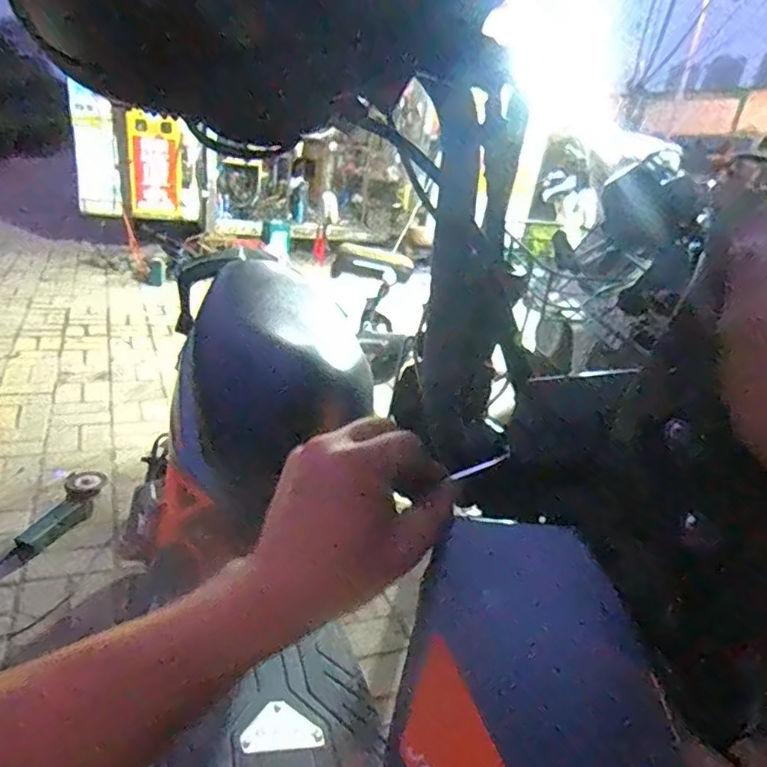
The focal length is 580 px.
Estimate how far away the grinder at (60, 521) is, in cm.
147.5
